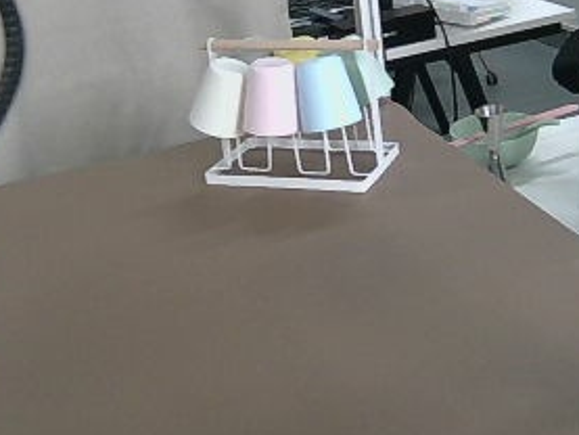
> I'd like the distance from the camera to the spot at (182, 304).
99.9 centimetres
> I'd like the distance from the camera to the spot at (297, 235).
110.7 centimetres
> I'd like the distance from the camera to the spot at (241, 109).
120.6 centimetres
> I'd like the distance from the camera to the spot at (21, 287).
108.6 centimetres
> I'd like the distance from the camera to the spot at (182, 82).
203.6 centimetres
